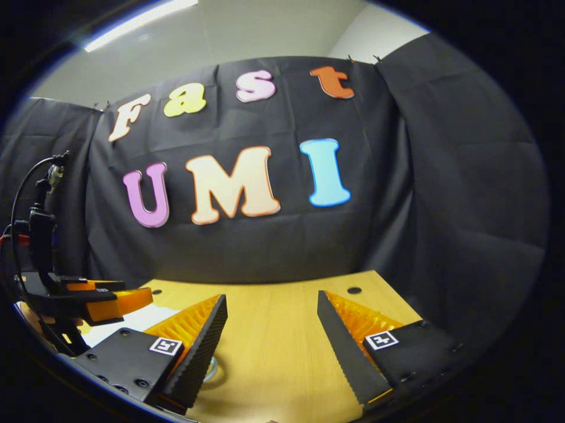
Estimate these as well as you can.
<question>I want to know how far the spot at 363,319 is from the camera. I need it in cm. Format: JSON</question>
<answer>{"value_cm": 9.2}</answer>
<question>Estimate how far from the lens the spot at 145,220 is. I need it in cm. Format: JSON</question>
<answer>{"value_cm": 72.4}</answer>
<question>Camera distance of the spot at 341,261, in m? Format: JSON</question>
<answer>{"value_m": 0.791}</answer>
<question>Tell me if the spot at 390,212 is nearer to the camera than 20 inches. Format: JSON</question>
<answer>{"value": false}</answer>
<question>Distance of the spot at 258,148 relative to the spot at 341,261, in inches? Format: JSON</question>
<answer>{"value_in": 26.3}</answer>
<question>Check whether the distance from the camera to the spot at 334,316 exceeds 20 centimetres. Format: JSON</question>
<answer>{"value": false}</answer>
